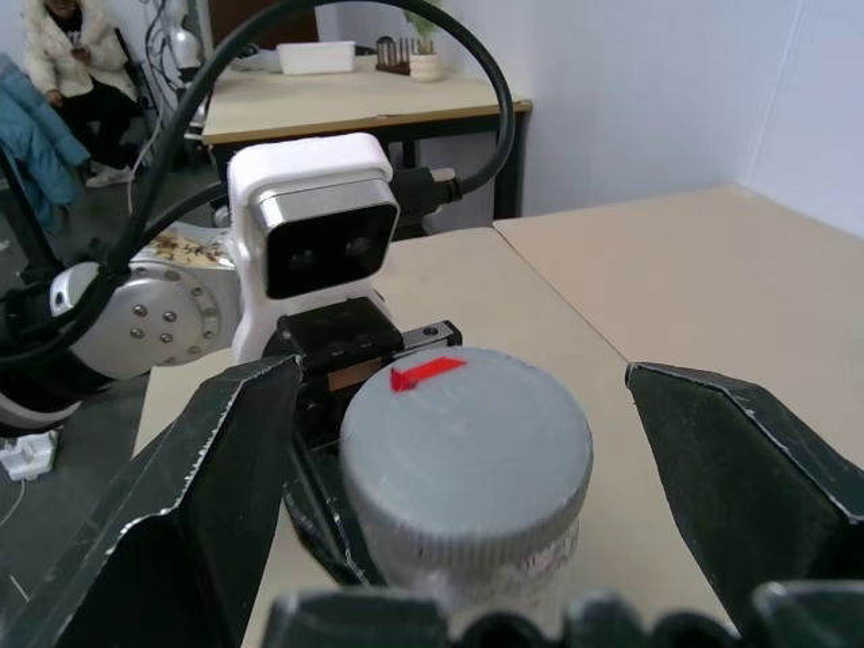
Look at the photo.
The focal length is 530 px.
1. How much jaw opening does the grey lid require?
Options: 48mm | 105mm
48mm
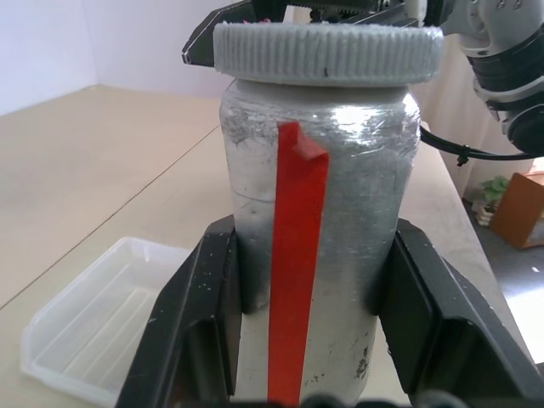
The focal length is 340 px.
2. How much jaw opening does the grey ribbed lid require?
10mm
